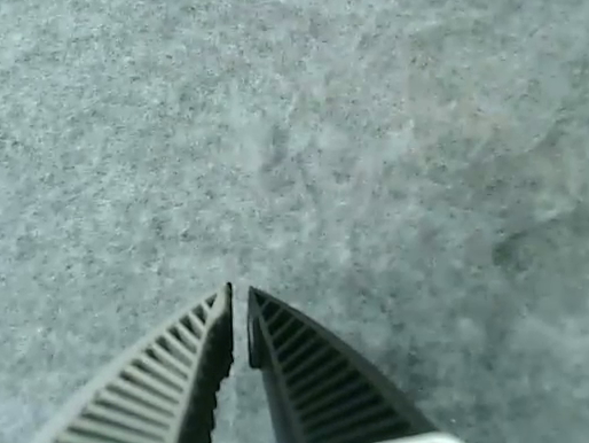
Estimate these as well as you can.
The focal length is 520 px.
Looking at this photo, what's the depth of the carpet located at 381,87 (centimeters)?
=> Roughly 20cm from the viewpoint.
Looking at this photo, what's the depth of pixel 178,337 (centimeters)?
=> Roughly 11cm from the viewpoint.
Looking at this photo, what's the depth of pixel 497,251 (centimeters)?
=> Roughly 18cm from the viewpoint.
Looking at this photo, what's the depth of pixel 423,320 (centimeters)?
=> Roughly 17cm from the viewpoint.
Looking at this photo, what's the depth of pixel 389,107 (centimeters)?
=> Roughly 19cm from the viewpoint.
